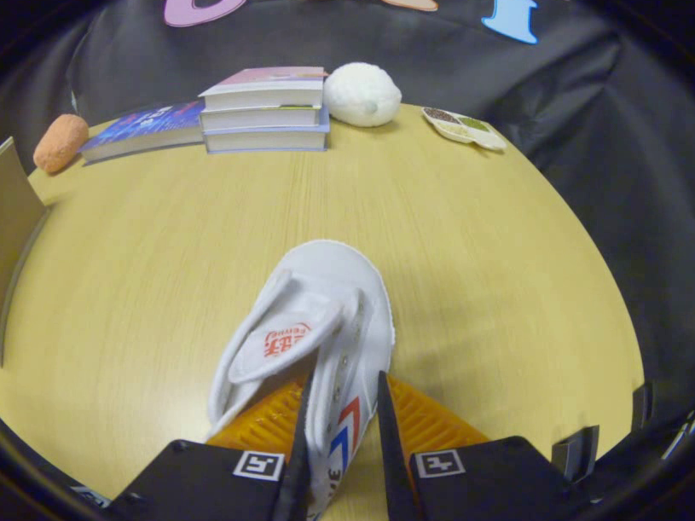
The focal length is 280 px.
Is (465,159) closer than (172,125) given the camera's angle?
No

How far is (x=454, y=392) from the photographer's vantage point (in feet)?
0.57

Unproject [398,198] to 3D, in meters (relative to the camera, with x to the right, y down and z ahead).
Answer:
(0.057, -0.081, 0.306)

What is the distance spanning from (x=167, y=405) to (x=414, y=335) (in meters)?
0.19

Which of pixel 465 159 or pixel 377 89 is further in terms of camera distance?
pixel 465 159

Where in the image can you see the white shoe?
(311, 327)

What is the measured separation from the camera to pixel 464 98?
0.57m

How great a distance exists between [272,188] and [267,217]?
5.3cm

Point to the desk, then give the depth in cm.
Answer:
(481, 241), 28.0 cm

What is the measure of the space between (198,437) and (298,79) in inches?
19.10

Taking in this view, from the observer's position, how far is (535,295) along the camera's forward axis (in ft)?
0.80

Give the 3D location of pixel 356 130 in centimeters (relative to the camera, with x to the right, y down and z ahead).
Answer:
(1.3, -23.8, 40.3)

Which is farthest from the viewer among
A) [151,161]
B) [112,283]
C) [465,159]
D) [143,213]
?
[465,159]

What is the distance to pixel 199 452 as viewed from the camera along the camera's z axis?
0.06m

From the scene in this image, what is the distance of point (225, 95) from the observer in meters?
0.27

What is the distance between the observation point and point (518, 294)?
24.0 cm

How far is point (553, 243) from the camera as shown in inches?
12.17

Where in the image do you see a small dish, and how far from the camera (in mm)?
(464,127), 463 mm

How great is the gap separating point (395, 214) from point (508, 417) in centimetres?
24.5

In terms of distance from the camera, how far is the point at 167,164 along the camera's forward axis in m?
0.30
